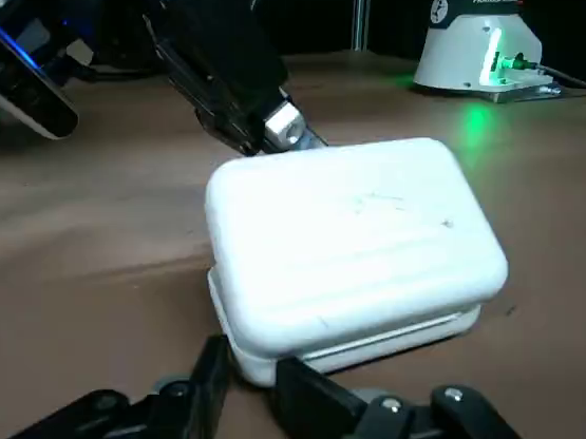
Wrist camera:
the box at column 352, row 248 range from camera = 0.152m
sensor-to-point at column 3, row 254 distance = 0.238m
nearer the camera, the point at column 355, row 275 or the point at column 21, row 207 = The point at column 355, row 275
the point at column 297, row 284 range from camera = 0.143m
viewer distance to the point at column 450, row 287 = 0.154m
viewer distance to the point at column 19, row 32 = 0.179m
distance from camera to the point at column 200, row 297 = 0.204m
